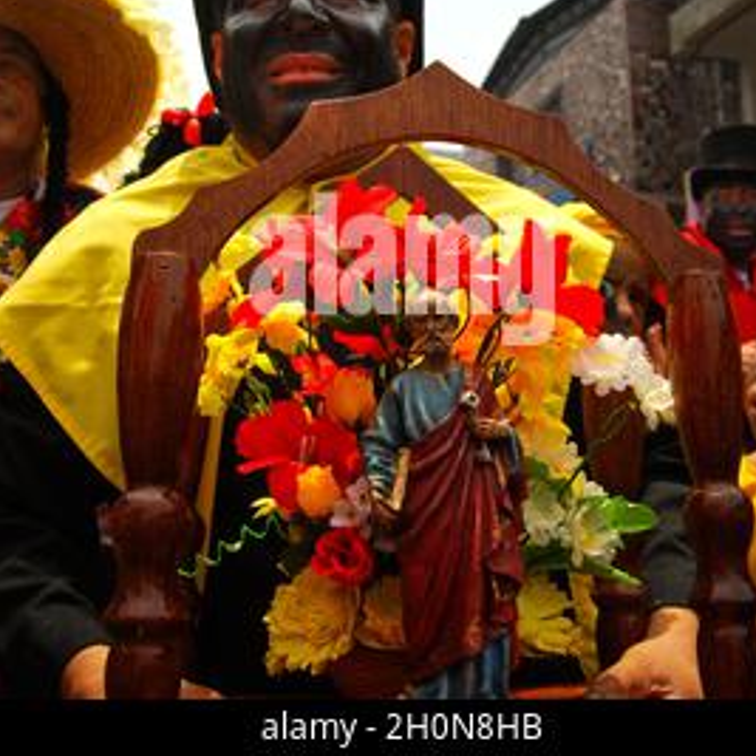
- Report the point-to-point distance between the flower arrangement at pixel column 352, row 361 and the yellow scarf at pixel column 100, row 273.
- ~0.35m
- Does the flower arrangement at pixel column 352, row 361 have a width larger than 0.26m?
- yes
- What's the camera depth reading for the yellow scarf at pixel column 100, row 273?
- ~1.47m
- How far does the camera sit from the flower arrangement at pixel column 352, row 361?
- ~1.24m
